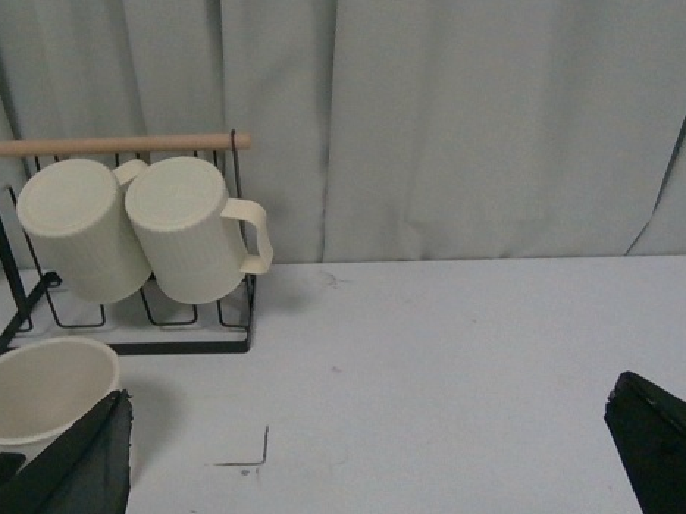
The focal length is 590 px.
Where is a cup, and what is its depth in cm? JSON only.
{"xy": [182, 210], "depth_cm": 41.8}
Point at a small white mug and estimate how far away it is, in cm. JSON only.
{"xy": [41, 386], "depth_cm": 40.5}
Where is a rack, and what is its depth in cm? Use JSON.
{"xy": [156, 335], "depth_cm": 53.0}
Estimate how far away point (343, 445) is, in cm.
42.1
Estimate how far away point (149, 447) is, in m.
0.424
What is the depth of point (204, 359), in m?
0.510
